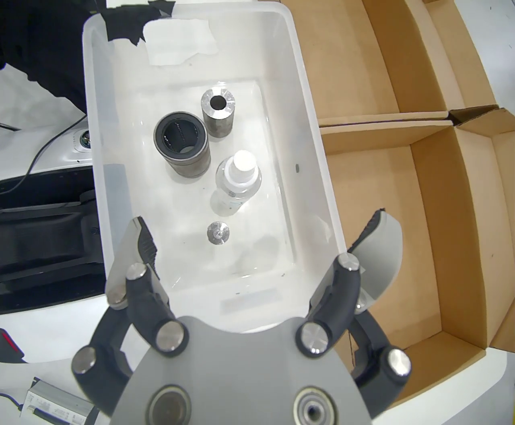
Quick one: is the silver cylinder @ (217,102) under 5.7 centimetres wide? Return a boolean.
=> True
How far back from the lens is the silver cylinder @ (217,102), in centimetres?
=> ~22 centimetres.
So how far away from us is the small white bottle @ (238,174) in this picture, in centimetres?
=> ~13 centimetres.
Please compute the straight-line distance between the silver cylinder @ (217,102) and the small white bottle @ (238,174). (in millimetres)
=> ~135 millimetres.
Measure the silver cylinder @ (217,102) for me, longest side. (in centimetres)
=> ~6 centimetres.
